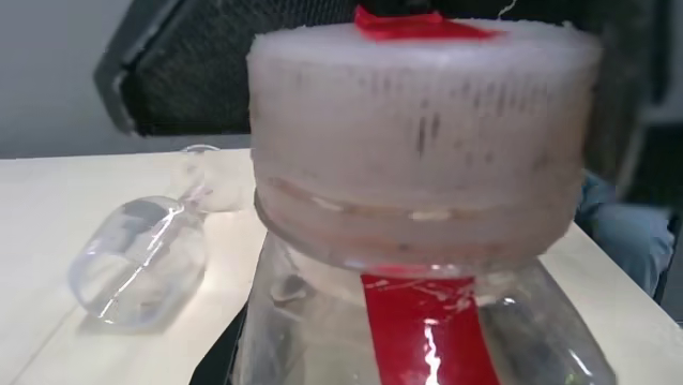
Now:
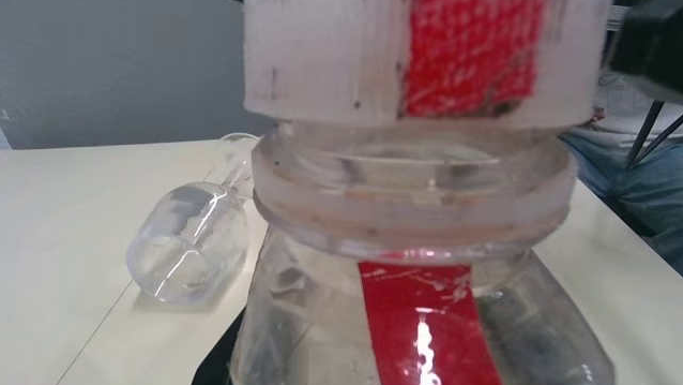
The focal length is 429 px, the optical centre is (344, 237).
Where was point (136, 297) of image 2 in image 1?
[82, 318]
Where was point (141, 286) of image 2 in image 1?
[86, 307]
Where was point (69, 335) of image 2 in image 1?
[2, 361]
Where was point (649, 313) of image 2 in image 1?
[608, 331]
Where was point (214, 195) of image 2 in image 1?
[169, 210]
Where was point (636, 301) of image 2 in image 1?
[596, 319]
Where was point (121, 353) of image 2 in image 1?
[61, 380]
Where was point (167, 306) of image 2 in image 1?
[113, 328]
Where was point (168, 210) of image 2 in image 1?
[118, 226]
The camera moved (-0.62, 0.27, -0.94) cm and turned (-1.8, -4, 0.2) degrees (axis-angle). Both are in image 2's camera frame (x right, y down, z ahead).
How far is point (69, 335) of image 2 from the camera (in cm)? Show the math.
In image 1: (2, 361)
Lens distortion: small
Without the rotation = (2, 361) rotated by (1.8, 4, -0.2) degrees = (51, 342)
Parallax in x = 51 − 69 = -18 px
Pixels from centre = 51 − 344 = -293 px
Depth = (focal length × move right − pixels from centre × move ahead) / parallax = (429 × (-0.62) − (-293) × (-0.94)) / (-18) = (-265.98 − 275.42) / (-18) = -541.4 / (-18) = 30.1 cm
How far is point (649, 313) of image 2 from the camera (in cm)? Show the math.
In image 1: (608, 331)
Lens distortion: small
Without the rotation = (608, 331) rotated by (1.8, 4, -0.2) degrees = (650, 320)
Parallax in y = 320 − 313 = 7 px, too small to triangulate
Depth ≈ 28.7 cm
